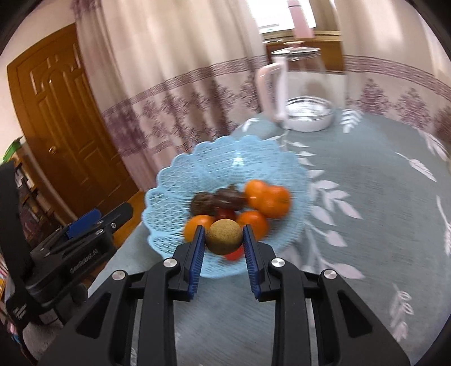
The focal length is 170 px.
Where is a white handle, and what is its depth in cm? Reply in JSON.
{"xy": [281, 89], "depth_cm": 31.5}
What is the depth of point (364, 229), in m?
0.161
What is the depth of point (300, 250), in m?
0.179
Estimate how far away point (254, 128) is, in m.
0.410
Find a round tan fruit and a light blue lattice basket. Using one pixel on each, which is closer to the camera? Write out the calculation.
Round tan fruit: at (224, 235), depth: about 11.3 cm
Light blue lattice basket: at (180, 174), depth: about 27.8 cm
Compare the depths: 11.3 < 27.8
Closer to the camera: round tan fruit
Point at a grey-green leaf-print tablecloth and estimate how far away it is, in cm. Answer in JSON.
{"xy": [366, 197], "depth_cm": 18.9}
